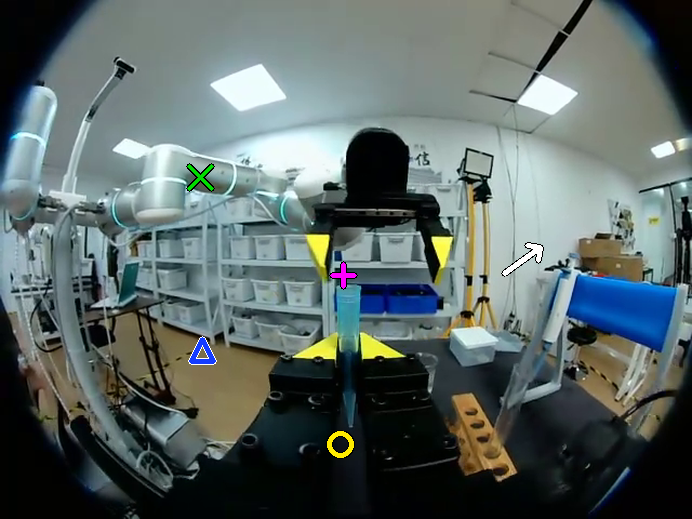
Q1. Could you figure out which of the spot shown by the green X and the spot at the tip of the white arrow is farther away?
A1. the spot at the tip of the white arrow

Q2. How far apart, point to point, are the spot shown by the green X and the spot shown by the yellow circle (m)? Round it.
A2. around 0.6 m

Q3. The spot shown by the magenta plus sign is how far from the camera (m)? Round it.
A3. around 2.4 m

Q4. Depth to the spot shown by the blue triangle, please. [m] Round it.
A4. around 1.9 m

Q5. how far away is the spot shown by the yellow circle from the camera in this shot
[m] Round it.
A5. around 0.3 m

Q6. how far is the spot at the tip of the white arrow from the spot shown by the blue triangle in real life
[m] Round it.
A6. around 4.1 m

